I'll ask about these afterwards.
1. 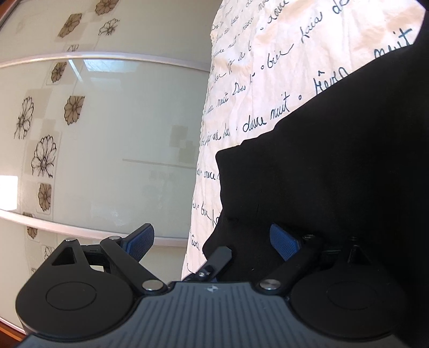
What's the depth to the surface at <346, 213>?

around 0.086 metres

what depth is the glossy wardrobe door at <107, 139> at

around 0.684 metres

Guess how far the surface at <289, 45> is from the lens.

around 0.161 metres

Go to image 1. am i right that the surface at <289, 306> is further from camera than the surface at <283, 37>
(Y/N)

N

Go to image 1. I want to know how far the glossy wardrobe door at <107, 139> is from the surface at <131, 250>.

around 0.716 metres

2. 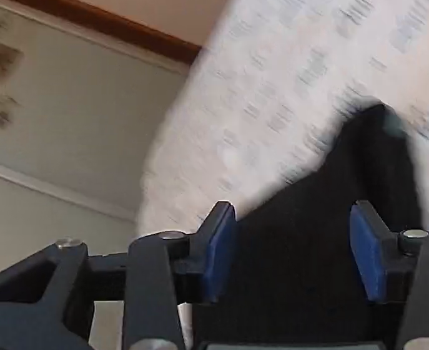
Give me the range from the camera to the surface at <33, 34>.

around 1.659 metres

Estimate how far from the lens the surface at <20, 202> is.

around 1.263 metres

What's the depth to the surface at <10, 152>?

around 1.356 metres

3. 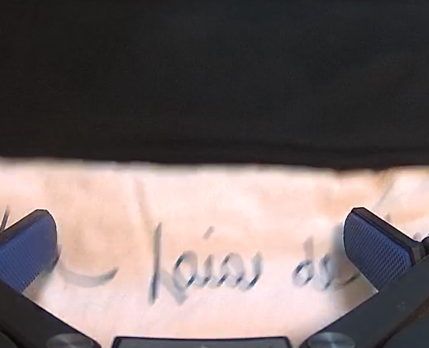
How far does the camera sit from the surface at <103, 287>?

around 0.163 metres

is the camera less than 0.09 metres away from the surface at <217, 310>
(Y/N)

N

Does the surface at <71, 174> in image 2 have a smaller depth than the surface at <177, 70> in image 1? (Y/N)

N

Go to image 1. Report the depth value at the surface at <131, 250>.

around 0.097 metres

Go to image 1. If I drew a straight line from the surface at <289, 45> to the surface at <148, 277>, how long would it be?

around 0.224 metres

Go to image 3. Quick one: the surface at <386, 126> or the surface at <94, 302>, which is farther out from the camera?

the surface at <386, 126>

